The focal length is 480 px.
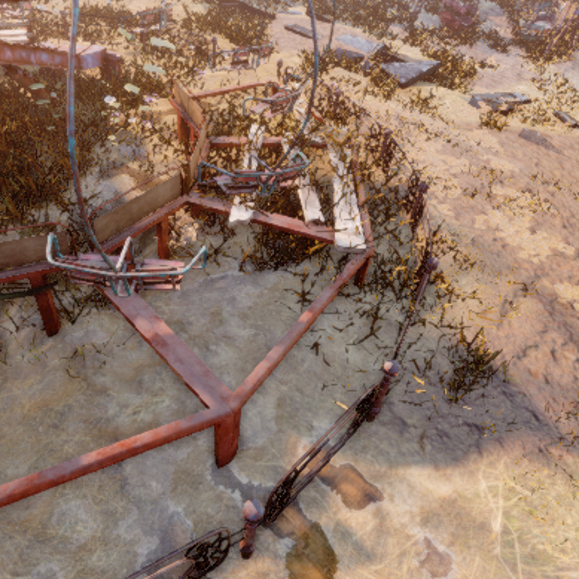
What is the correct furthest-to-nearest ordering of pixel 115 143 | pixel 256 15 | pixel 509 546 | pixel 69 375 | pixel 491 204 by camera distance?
pixel 256 15 > pixel 491 204 > pixel 115 143 > pixel 69 375 > pixel 509 546

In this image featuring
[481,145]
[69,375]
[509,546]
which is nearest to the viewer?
[509,546]

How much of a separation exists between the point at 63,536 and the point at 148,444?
1224 millimetres

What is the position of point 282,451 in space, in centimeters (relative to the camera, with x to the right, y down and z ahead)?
(-8, 171, 497)

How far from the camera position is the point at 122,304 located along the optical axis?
500 centimetres

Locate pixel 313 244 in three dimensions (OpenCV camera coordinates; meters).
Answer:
(0.37, -0.69, 7.47)

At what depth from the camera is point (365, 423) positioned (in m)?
5.36

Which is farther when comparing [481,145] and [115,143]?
[481,145]

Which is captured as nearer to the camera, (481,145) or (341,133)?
(341,133)

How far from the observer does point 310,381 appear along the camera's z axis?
5.65 metres

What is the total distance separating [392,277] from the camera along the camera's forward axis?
6.58 metres

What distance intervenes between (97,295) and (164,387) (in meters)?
1.76

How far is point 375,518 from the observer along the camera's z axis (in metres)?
4.57

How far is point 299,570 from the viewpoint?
4.16 m

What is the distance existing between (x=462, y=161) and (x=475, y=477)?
23.4ft

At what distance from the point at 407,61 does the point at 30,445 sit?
15.1 m

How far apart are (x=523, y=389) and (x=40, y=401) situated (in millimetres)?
5517

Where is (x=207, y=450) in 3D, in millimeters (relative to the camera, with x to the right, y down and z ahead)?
(-846, 1661, 4869)

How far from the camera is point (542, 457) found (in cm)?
506

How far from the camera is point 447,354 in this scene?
237 inches

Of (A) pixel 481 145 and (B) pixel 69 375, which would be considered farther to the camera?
(A) pixel 481 145

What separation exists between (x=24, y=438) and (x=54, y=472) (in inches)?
59.2

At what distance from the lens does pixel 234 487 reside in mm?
4634
